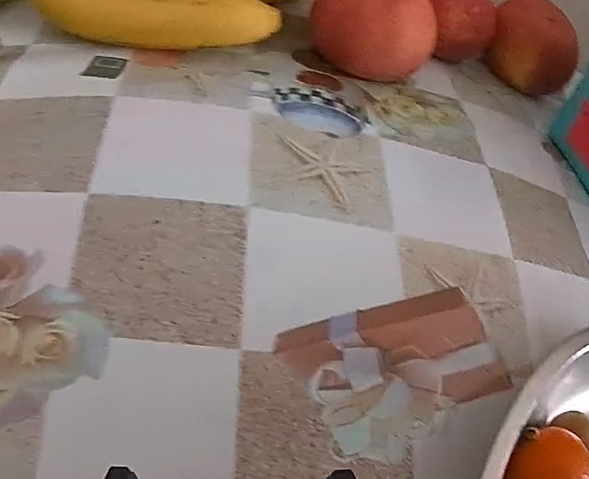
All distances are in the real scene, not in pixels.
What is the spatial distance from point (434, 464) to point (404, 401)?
2.7 centimetres

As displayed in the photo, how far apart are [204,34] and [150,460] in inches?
8.38

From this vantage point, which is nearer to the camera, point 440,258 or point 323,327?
point 323,327

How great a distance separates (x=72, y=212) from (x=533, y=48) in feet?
1.038

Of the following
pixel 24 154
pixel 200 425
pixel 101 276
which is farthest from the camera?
pixel 24 154

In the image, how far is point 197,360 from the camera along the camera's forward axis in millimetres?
163

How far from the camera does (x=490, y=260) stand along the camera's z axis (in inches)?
8.81

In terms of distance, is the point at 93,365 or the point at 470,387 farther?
the point at 470,387

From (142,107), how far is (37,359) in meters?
0.131

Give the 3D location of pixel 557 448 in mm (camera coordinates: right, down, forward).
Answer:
(95, 65, 141)

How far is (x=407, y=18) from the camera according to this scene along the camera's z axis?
0.246m

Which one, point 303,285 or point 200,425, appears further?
point 303,285

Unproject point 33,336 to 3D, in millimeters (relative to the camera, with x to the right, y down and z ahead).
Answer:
(-93, 32, 154)

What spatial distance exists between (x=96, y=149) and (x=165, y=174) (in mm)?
35

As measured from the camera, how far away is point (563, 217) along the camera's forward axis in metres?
0.265

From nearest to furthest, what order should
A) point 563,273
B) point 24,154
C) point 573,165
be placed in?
1. point 24,154
2. point 563,273
3. point 573,165

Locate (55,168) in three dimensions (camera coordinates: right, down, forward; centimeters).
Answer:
(-10.2, -3.5, 19.4)

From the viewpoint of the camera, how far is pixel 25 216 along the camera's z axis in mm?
179

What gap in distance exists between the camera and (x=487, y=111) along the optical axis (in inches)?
11.91

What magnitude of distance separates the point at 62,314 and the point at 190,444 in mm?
67

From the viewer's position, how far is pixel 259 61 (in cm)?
27.0

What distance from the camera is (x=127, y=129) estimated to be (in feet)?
0.702

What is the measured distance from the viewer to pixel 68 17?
23.5cm
